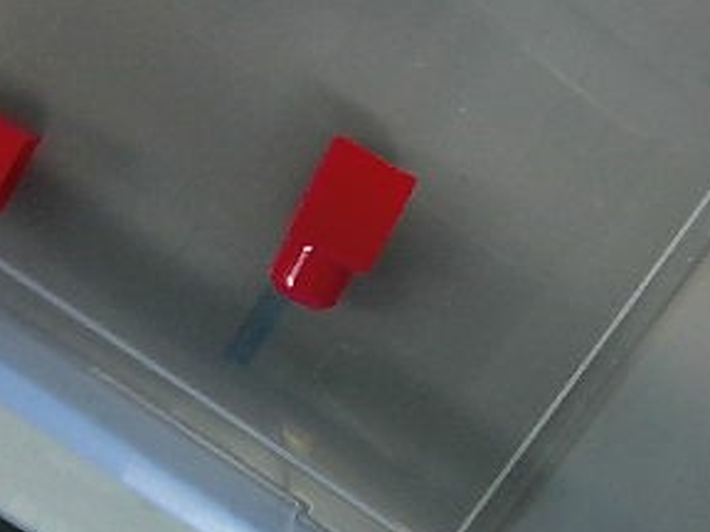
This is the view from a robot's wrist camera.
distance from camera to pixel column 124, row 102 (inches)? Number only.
13.9
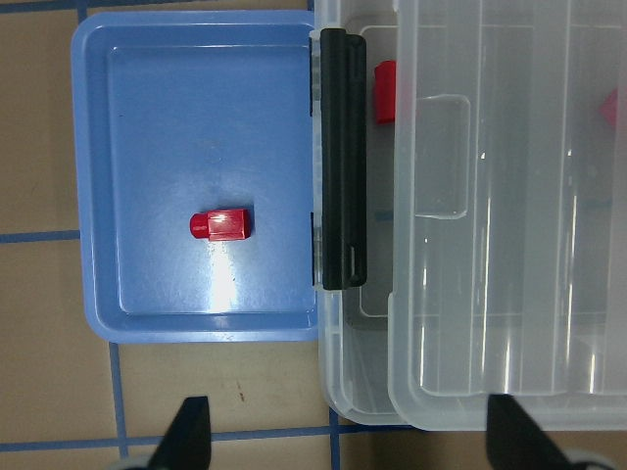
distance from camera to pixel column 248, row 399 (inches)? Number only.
19.8
